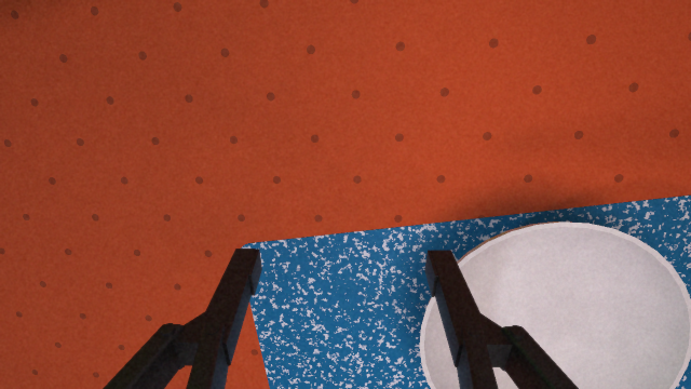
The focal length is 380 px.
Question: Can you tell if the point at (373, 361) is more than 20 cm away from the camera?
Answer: yep

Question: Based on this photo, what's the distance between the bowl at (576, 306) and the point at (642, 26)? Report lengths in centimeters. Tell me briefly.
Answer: roughly 18.7 cm

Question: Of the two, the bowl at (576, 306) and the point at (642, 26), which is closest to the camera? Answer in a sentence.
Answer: That would be the point at (642, 26).

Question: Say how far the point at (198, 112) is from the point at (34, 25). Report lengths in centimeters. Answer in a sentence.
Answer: They're about 12.4 cm apart.

